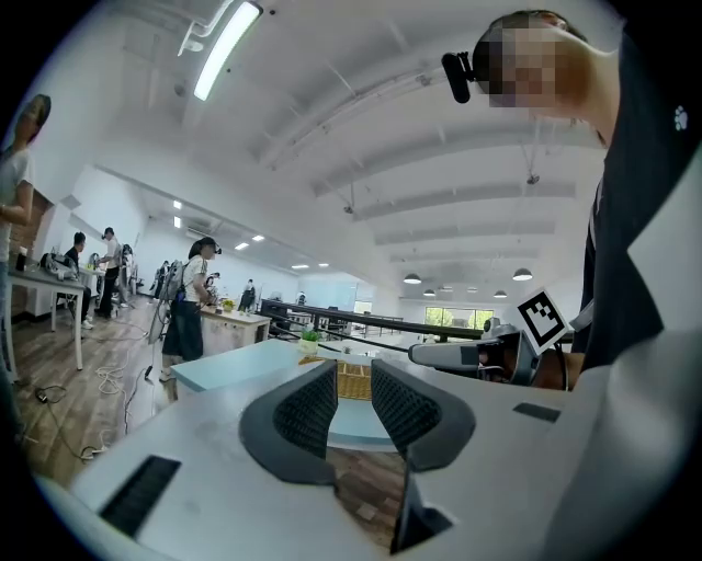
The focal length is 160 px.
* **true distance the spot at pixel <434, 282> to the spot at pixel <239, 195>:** 6.17 meters.
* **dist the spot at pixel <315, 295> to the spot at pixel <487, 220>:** 5.66 meters.
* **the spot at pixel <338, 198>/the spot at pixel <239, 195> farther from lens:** The spot at pixel <338, 198>.
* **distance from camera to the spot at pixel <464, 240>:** 4.22 meters.
